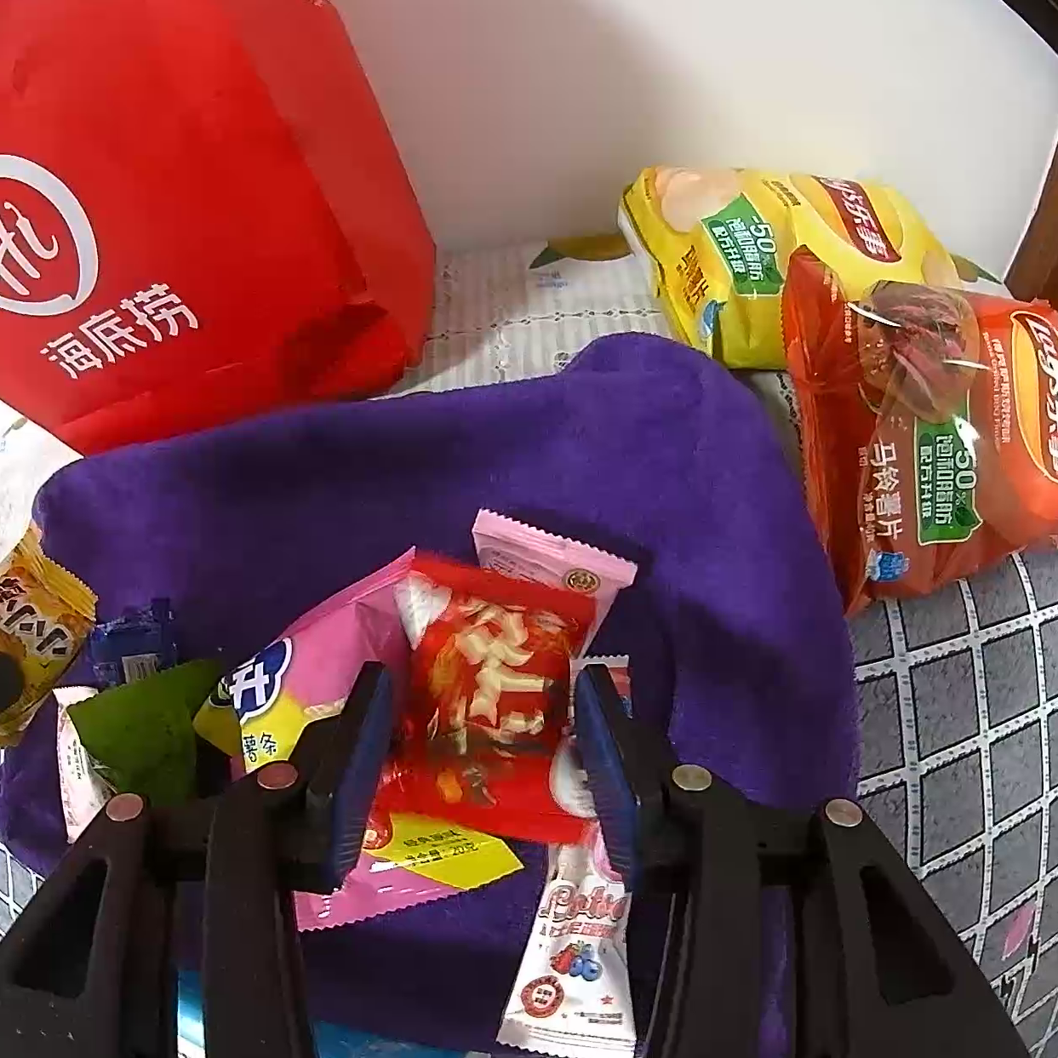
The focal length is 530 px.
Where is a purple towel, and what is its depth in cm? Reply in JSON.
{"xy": [642, 454], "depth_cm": 15.9}
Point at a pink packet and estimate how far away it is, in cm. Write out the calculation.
Location: (509, 546)
Edge pixels: (476, 518), (609, 608)
Apparent size = sqrt((609 - 476)^2 + (608 - 518)^2) = 161 px
Actual size: about 5.2 cm
Depth = focal length * actual size / apparent size = 530 * 5.2 / 161 = 17.1 cm
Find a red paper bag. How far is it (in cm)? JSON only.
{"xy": [131, 192], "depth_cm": 10.5}
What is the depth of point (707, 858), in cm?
5.8
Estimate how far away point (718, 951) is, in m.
0.04
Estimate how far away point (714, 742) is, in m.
0.13
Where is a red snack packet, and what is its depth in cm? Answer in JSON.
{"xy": [481, 730], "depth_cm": 11.7}
